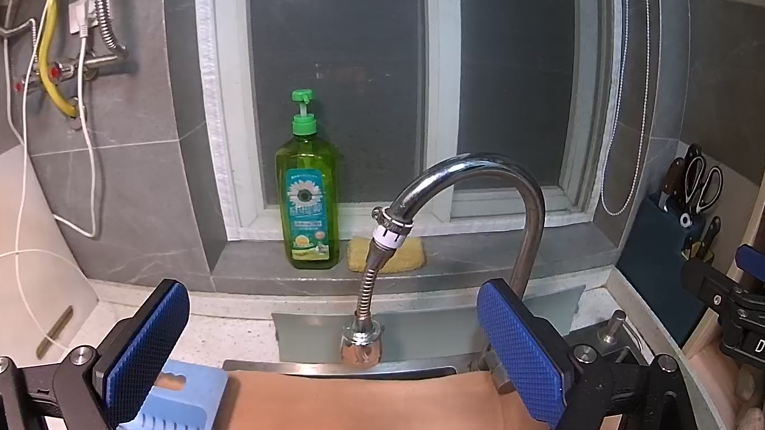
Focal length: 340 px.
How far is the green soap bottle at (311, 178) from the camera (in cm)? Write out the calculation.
True size: about 8.7 cm
Edge pixels: (277, 180), (336, 178)
Size in the image = sqrt((336 - 277)^2 + (180 - 178)^2) = 59 px
Depth = focal length * true size / size in the image = 340 * 8.7 / 59 = 50.1 cm
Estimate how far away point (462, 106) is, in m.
0.57
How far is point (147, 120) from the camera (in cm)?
43.7
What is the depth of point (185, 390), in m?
0.34
